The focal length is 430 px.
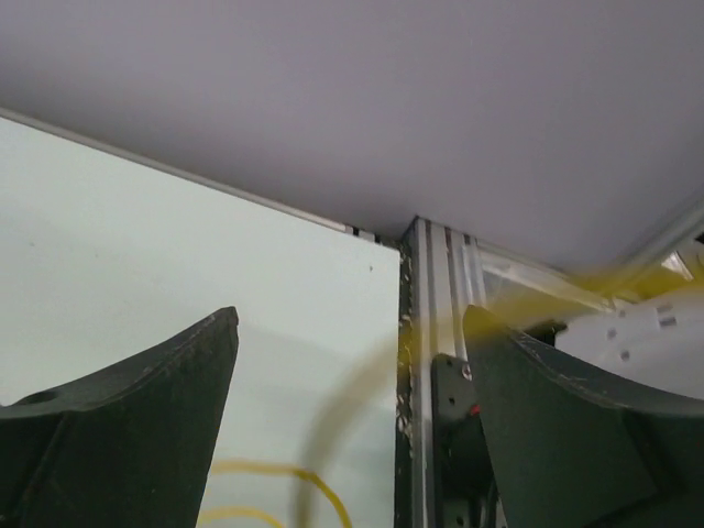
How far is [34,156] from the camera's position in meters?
0.42

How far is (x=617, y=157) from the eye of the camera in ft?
1.61

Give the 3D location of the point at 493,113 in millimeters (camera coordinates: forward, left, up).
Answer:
(470, -151, 169)

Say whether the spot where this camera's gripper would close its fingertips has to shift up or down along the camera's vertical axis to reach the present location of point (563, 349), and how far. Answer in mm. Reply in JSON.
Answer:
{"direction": "down", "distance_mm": 34}

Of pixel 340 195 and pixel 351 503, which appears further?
pixel 340 195

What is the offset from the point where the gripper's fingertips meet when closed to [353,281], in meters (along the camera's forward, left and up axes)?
(0.322, 0.000, 0.003)

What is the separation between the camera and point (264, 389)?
0.35 m

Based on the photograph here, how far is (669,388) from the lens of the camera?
0.22 metres

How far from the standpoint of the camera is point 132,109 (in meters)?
0.50

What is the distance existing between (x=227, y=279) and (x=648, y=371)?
1.106ft

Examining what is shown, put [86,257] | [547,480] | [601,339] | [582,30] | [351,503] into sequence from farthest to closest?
1. [582,30]
2. [86,257]
3. [351,503]
4. [601,339]
5. [547,480]

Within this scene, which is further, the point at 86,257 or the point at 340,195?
the point at 340,195

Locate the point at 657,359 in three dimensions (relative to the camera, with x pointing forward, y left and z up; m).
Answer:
(0.225, -0.159, -0.048)

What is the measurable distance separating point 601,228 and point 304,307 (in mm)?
414

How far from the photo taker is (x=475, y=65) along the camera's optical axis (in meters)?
0.44

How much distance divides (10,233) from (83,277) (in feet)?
0.24

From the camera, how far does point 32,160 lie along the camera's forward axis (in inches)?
16.59

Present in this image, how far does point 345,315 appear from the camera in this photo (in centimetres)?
43.6

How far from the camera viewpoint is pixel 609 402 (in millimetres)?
72

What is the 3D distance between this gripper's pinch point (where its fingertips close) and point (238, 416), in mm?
225

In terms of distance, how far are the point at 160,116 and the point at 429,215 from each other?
35.5 centimetres

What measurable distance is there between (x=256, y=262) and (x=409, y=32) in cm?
27.4

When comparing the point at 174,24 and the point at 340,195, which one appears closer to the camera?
the point at 174,24

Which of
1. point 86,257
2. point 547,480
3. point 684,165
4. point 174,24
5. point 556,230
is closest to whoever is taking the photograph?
point 547,480

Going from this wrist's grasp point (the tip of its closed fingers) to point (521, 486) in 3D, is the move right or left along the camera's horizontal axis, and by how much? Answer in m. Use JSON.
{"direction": "right", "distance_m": 0.042}

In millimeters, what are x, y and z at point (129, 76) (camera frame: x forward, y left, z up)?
(473, 252, 212)

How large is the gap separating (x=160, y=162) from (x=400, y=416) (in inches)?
16.79
